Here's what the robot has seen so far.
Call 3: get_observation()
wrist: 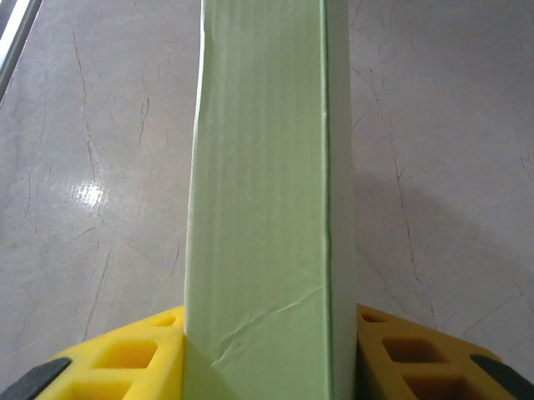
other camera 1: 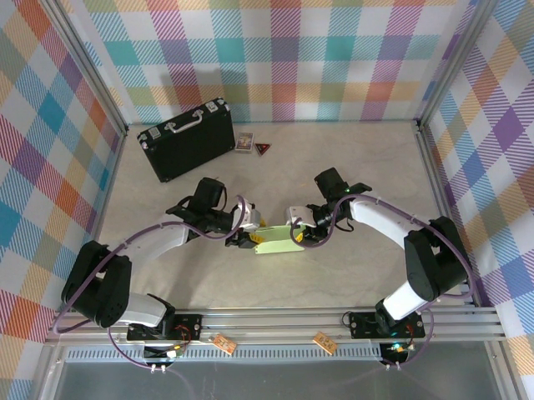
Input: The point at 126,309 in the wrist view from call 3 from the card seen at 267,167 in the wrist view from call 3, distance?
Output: I get 139 mm.
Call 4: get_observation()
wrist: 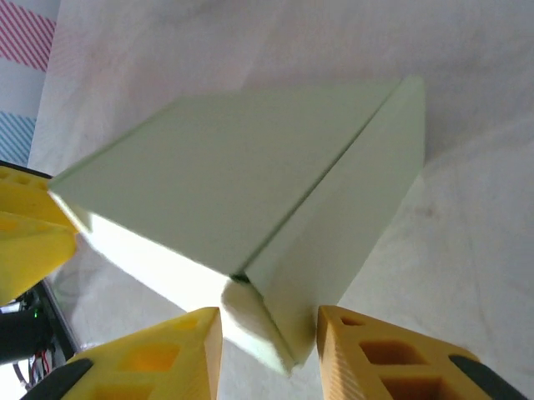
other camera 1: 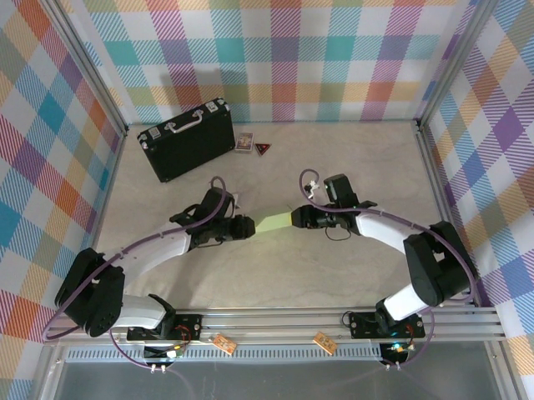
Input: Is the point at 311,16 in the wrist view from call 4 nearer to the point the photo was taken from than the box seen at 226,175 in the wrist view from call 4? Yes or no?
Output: No
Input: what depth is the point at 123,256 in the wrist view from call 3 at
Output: Around 182 mm.
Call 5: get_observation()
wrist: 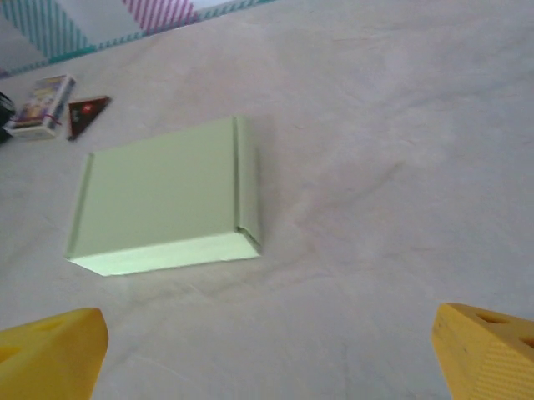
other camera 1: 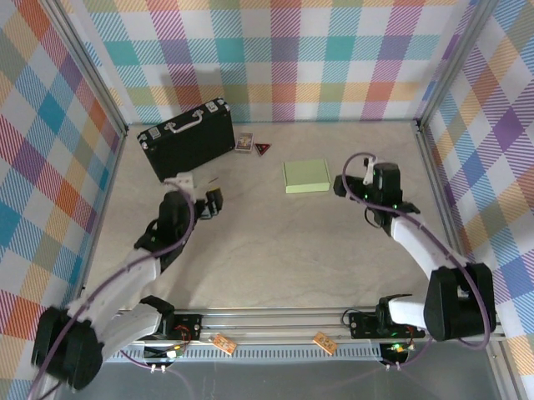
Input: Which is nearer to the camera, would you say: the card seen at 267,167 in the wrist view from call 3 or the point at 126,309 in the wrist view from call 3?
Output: The card seen at 267,167 in the wrist view from call 3 is nearer the lens.
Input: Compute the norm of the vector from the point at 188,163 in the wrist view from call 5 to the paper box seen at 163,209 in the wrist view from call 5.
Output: It comes to 40 mm.
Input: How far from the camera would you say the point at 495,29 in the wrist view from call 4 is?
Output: It's 128 mm away.
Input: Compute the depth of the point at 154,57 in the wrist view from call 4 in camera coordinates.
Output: The point at 154,57 in the wrist view from call 4 sits about 304 mm away.
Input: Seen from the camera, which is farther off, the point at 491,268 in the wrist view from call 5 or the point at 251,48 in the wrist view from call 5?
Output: That's the point at 251,48 in the wrist view from call 5.
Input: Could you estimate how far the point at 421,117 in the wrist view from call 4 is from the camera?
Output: The camera is 122 mm from the point at 421,117 in the wrist view from call 4.
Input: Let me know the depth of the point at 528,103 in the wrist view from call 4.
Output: 120 mm, roughly.
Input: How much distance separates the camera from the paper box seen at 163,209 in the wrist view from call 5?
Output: Its depth is about 246 mm.
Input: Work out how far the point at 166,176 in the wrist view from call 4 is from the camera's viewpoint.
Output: 123 mm or so.
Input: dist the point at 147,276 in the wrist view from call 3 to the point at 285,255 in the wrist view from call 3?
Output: It comes to 130 mm.
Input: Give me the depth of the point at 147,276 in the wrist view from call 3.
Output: Approximately 180 mm.
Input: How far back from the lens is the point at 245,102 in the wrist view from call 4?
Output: It's about 155 mm away.
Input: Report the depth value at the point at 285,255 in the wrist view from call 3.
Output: Around 73 mm.
